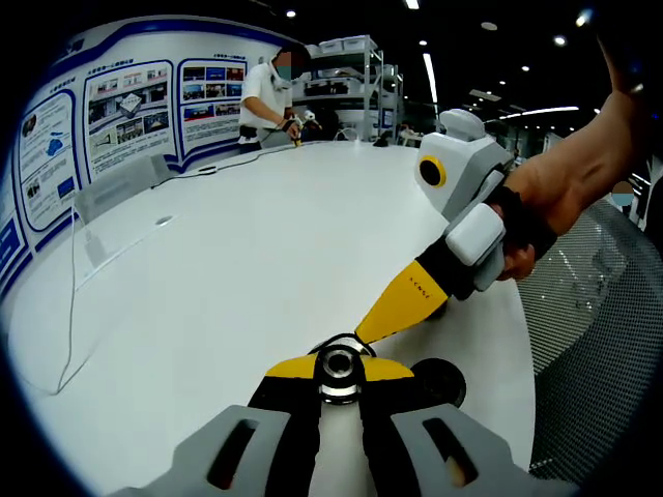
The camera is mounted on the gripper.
* **proximity winner the person near (267, 98) vs the spot at (279, 316):** The spot at (279, 316)
* **the spot at (248, 122) depth estimate:** 46.7 inches
* **distance from camera to the spot at (466, 147):** 4.8 inches
* **3D distance between the spot at (234, 204) and the person near (267, 98):** 48.2 inches
* **the spot at (177, 120) vs the spot at (195, 341) farther:** The spot at (177, 120)
* **depth of the spot at (497, 147):** 4.8 inches
* **distance between the spot at (177, 120) and the spot at (248, 122):** 40.1 inches
* **the spot at (234, 204) camera distance:** 15.5 inches
